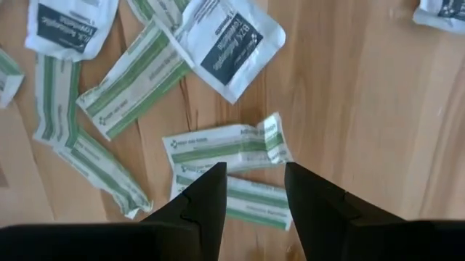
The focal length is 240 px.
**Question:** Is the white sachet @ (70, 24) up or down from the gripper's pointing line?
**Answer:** It's up in the gripper's frame.

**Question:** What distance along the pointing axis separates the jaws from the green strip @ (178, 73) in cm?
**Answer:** I'd say 5.2 cm.

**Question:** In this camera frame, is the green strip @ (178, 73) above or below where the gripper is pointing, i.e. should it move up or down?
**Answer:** Direction: up.

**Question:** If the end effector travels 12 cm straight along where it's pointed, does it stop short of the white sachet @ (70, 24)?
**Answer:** No.

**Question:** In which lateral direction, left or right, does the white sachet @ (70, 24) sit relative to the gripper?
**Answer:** Left.

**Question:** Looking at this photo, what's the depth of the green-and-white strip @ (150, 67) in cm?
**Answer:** Close to 14.6 cm.

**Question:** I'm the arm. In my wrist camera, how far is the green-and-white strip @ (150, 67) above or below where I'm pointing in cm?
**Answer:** 4.1 cm up.

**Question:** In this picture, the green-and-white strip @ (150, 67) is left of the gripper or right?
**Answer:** The answer is left.

